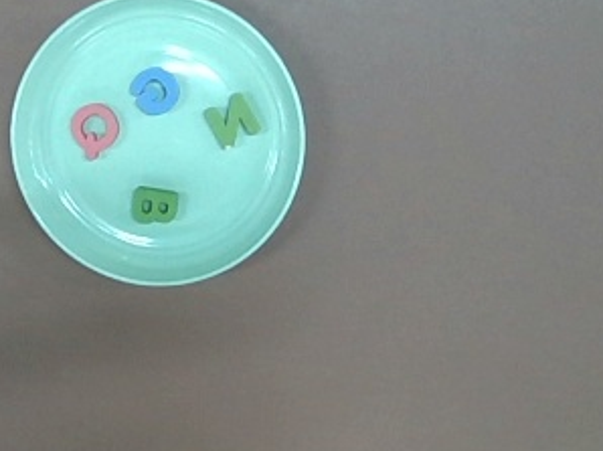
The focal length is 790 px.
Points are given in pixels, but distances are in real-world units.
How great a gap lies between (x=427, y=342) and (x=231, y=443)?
167mm

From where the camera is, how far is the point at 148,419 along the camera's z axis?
0.59 metres

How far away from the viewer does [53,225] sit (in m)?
0.53

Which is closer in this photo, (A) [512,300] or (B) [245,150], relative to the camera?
(B) [245,150]

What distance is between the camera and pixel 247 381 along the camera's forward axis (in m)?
0.59

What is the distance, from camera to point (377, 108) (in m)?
0.55

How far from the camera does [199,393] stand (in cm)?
58.5

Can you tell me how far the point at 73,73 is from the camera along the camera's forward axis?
1.721 ft

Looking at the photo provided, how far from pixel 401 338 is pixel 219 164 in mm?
187

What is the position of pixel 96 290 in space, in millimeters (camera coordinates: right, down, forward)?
(-151, 48, 562)

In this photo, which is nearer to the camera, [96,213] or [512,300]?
[96,213]

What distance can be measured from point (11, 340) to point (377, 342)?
0.27 metres

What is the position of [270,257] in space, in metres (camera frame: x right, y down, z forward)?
(-0.024, 0.024, 0.568)

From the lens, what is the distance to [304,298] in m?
0.58

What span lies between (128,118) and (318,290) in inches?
7.23

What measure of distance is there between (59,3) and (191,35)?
93mm

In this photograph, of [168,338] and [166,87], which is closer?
[166,87]

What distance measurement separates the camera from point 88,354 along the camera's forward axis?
1.878ft

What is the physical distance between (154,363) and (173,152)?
0.16m

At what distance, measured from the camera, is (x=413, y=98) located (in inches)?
21.79

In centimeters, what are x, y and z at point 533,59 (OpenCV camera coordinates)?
(15.5, -11.2, 55.4)
